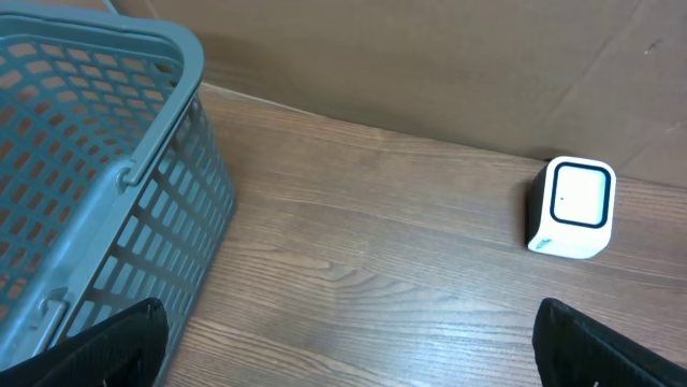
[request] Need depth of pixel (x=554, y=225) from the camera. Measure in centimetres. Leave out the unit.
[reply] 46.5
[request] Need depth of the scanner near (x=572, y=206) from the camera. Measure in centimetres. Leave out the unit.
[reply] 46.7
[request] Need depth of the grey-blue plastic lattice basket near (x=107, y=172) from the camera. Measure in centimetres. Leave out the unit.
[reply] 55.7
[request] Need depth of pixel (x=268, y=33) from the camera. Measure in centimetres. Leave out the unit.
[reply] 53.3
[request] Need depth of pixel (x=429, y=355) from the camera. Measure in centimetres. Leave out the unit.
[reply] 46.0
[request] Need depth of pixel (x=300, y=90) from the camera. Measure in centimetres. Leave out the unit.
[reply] 62.2
